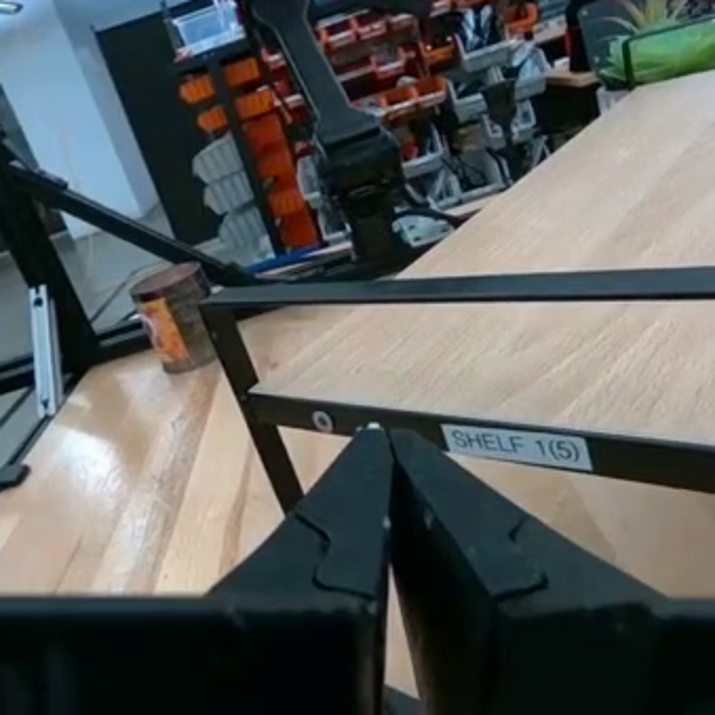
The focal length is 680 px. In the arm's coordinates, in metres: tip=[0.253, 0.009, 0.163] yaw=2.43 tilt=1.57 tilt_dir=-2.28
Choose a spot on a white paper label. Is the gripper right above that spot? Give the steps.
White paper label: pixel (545, 450)
Spot straight below the gripper: (435, 606)
Error right in the image ≈ 0.032 m
Error up in the image ≈ 0.044 m
Image right, in the arm's axes = (cos(yaw), sin(yaw)) = (cos(2.43), sin(2.43)) = (-0.757, 0.653)
Image up, in the arm's axes = (-sin(yaw), cos(yaw)) = (-0.653, -0.757)
Move = error right * image right + error up * image up = 0.032 * (-0.757, 0.653) + 0.044 * (-0.653, -0.757) = (-0.053, -0.012) m
Target = tip + move = (0.253, 0.009) + (-0.053, -0.012) = (0.200, -0.003) m
Length of the move = sqrt((-0.053)^2 + (-0.012)^2) = 0.054 m
Lined up (within 0.02 m)? 0.054 >= 0.02, so no
